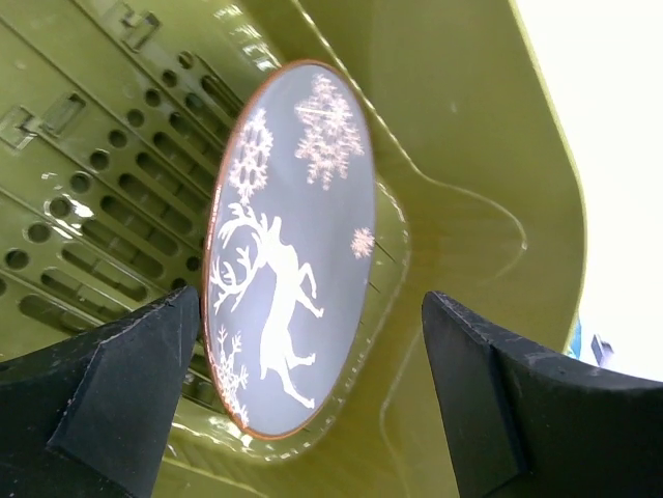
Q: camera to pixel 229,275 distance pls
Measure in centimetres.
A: 16.2
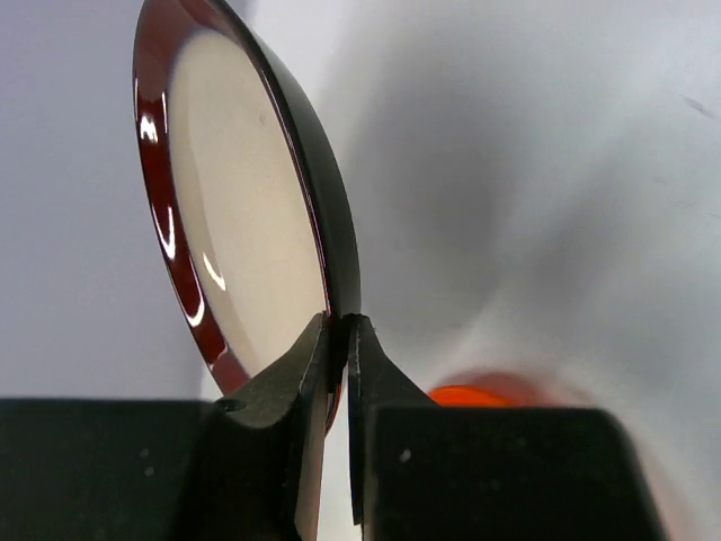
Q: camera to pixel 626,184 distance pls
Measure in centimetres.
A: 15.4
